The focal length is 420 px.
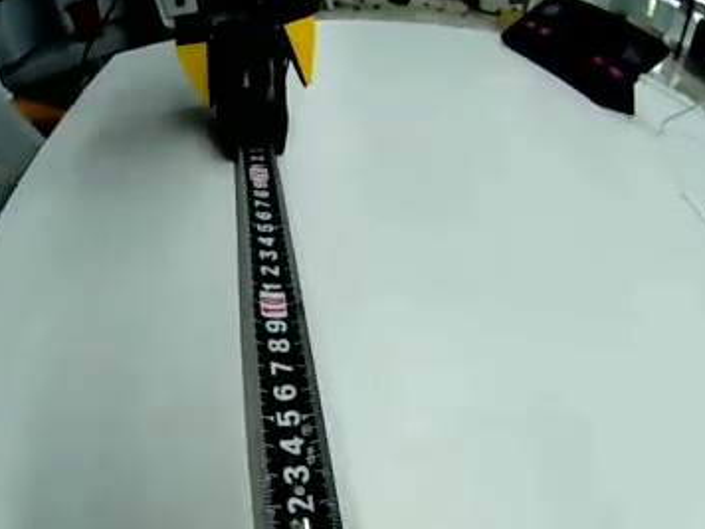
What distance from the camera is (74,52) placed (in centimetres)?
95.9

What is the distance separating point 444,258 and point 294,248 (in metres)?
0.07

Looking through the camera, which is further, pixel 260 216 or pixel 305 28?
pixel 305 28

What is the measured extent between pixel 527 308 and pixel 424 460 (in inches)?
3.65

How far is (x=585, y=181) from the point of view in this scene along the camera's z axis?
27.5 centimetres

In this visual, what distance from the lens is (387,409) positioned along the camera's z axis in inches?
5.92

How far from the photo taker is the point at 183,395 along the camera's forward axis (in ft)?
0.49

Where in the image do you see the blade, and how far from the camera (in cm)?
[276,373], 14.6 cm

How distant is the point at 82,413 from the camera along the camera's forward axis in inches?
5.46

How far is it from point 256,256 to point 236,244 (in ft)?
0.09

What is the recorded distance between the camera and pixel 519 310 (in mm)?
188

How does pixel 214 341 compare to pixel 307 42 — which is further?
pixel 307 42

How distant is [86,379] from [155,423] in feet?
0.14

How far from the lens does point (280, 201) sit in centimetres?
21.9

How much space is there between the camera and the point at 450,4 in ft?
11.27

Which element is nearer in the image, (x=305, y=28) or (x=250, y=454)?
(x=250, y=454)

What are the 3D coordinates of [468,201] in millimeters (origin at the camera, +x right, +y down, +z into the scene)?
(69, -39, 242)

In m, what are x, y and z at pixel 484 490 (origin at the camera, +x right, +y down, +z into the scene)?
(0.050, 0.079, 0.130)
